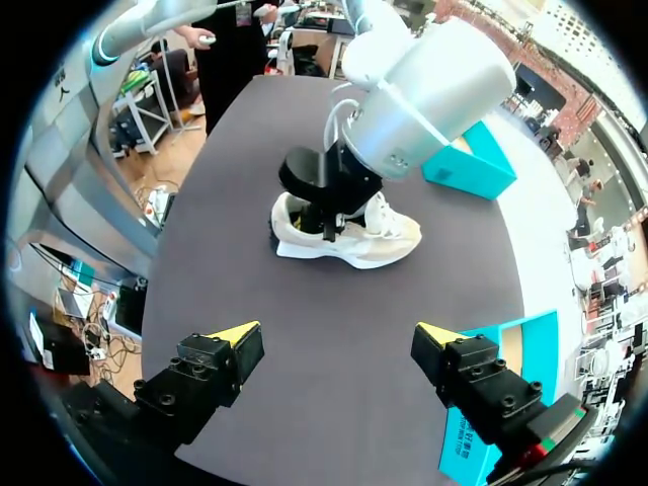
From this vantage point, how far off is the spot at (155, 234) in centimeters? 62.6 cm
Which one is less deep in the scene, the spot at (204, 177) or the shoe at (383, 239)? The shoe at (383, 239)
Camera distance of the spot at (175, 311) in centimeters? 30.6 cm
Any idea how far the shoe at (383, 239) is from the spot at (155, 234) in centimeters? 86.4 cm
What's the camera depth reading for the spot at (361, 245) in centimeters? 36.1 cm
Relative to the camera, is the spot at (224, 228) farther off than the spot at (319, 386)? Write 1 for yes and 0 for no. 1
